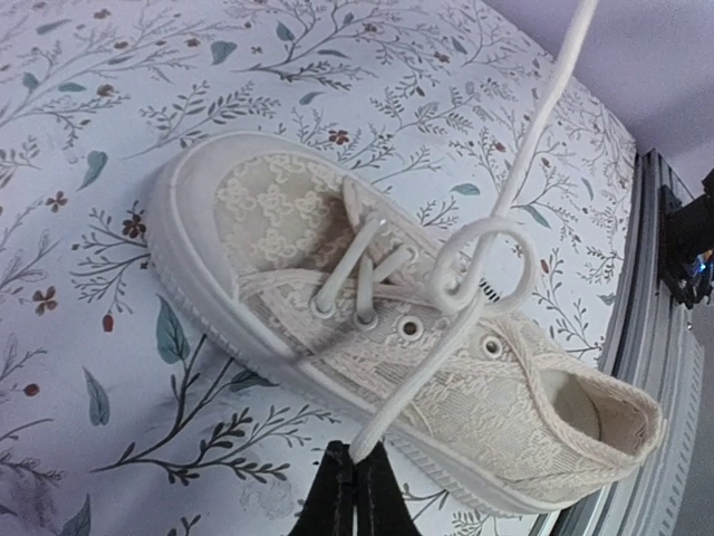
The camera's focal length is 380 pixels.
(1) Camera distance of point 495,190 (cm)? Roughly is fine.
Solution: approximately 26cm
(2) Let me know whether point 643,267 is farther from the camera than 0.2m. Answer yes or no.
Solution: yes
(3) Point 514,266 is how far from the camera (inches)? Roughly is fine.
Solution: approximately 9in
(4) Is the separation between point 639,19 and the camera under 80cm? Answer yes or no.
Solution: yes
